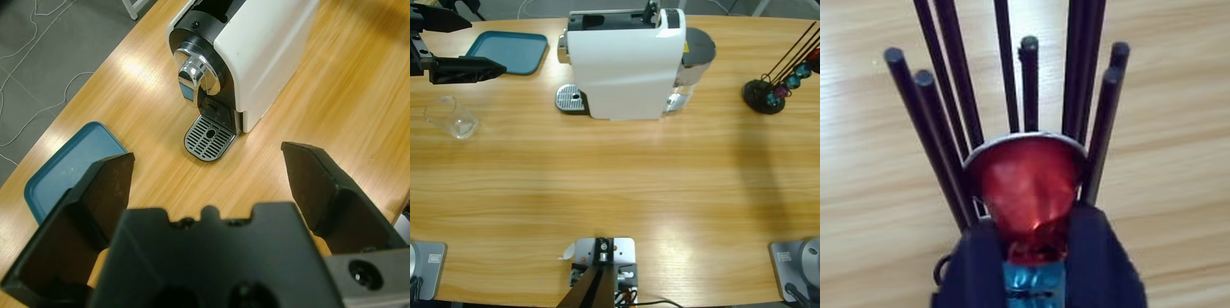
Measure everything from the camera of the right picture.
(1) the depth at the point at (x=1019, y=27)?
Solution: 39.0 centimeters
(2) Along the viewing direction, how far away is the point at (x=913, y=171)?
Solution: 31.2 centimeters
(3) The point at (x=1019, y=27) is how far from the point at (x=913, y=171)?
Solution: 16.3 centimeters
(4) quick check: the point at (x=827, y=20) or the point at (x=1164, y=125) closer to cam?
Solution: the point at (x=1164, y=125)
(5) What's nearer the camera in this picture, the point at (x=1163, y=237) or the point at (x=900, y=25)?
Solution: the point at (x=1163, y=237)
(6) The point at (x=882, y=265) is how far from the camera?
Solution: 27.0 centimeters
